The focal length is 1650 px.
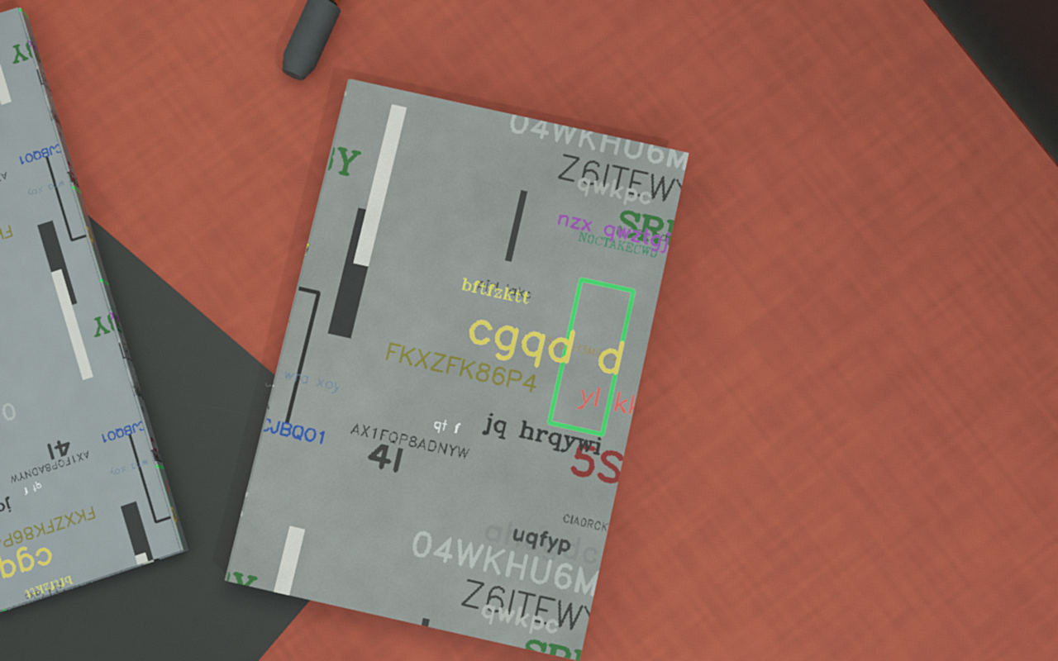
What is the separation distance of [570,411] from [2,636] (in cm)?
25.0

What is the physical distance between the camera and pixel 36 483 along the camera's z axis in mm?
672

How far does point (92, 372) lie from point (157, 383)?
0.027m

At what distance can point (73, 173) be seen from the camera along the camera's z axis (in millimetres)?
700

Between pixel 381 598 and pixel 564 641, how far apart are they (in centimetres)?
7.5

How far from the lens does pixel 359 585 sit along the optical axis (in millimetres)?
662

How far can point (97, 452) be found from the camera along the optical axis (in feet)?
2.212

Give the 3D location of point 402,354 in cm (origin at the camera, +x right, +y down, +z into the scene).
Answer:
(-5.2, 1.0, 67.5)

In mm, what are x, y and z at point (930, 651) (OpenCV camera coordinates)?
(165, 132, 678)

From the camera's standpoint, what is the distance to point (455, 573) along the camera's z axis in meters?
0.663

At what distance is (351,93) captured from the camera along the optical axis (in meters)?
0.690

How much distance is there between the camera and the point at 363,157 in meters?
0.686

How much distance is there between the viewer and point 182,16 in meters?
0.714

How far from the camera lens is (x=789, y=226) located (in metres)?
0.702

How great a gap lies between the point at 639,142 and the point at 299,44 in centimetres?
14.9

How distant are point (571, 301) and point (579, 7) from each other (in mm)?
133

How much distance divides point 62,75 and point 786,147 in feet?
1.025

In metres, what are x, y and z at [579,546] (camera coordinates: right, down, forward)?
(0.020, 0.087, 0.665)
